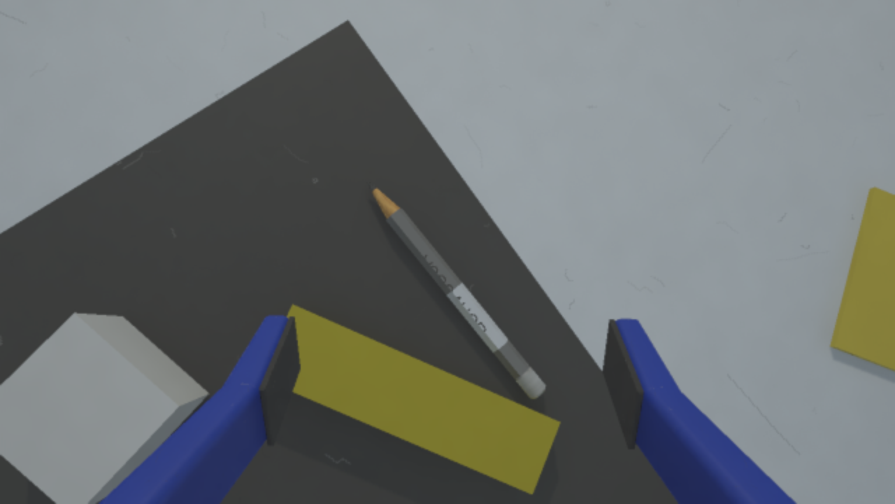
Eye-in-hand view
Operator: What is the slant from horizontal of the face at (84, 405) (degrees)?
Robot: 0
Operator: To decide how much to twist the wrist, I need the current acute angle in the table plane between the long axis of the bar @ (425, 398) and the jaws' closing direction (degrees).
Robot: 23
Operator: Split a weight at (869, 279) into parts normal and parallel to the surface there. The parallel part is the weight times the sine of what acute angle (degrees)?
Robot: 0
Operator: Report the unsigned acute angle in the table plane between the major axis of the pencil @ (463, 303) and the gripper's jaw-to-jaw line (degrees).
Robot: 50
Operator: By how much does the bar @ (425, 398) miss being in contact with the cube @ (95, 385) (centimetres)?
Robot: 2.5
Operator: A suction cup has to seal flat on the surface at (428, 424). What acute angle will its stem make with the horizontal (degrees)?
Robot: 90
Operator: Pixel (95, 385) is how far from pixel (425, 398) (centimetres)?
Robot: 13.3
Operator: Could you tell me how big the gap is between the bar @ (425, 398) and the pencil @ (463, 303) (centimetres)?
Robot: 0.5
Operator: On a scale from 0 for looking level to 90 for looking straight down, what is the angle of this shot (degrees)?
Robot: 79
